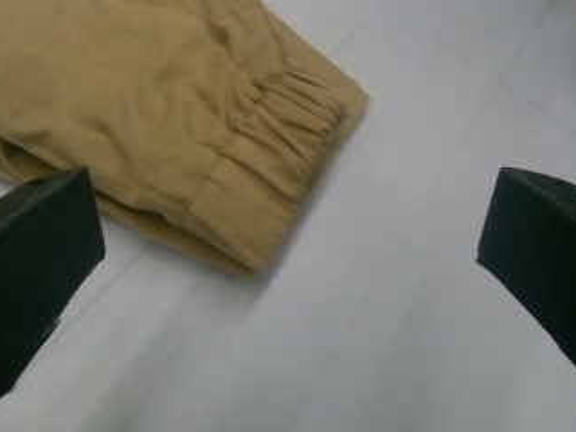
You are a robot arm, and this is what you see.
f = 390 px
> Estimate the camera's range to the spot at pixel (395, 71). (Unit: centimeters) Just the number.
24.0
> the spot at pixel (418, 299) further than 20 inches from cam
nope
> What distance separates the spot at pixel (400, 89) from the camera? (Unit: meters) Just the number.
0.236
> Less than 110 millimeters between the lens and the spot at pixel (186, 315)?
nope
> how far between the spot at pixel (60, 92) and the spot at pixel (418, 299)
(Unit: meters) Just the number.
0.183
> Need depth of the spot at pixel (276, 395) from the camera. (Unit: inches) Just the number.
6.2
